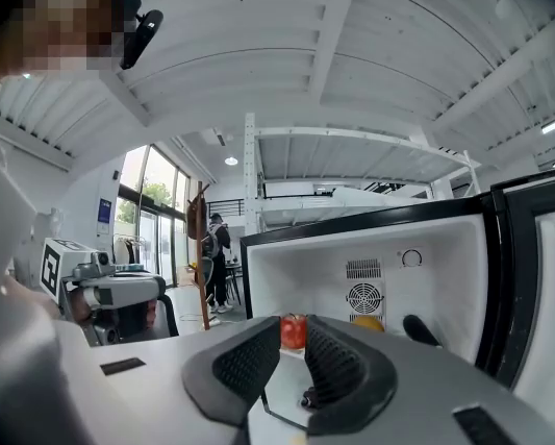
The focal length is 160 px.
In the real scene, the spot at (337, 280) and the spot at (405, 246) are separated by 19 cm, point to point.
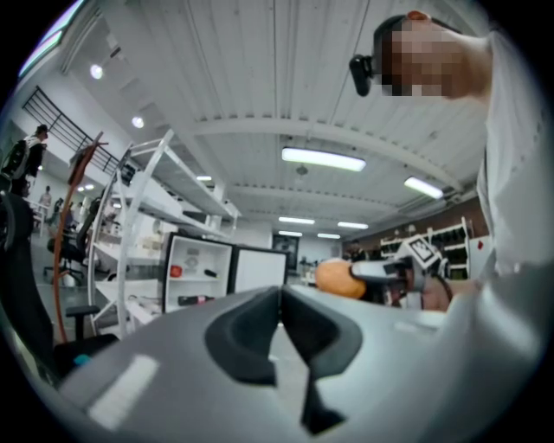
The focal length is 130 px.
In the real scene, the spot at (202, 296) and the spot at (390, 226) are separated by 563 cm, point to point.
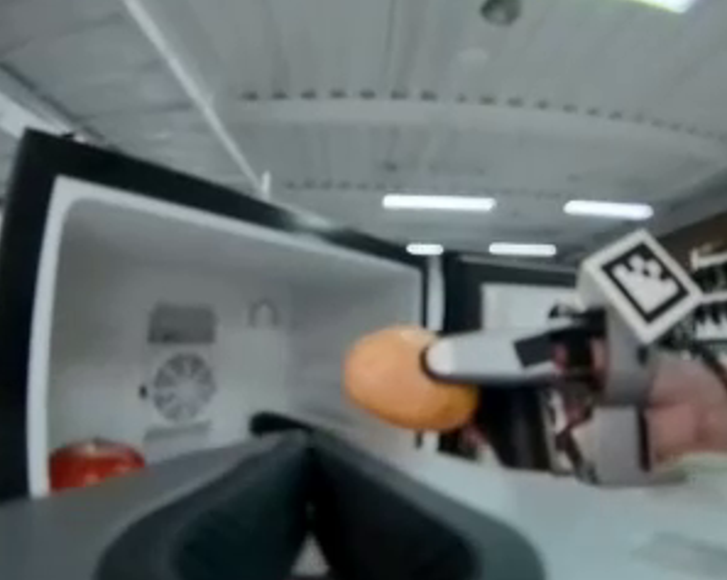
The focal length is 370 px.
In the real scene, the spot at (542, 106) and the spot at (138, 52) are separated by 294 cm, point to point.
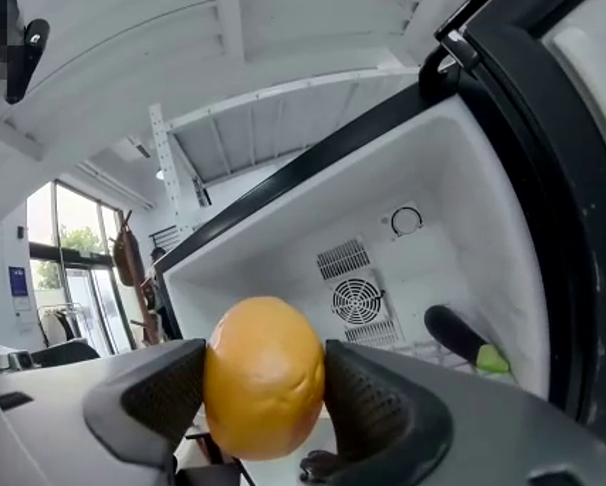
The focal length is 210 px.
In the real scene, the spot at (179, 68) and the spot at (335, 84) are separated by 129 cm, point to point.
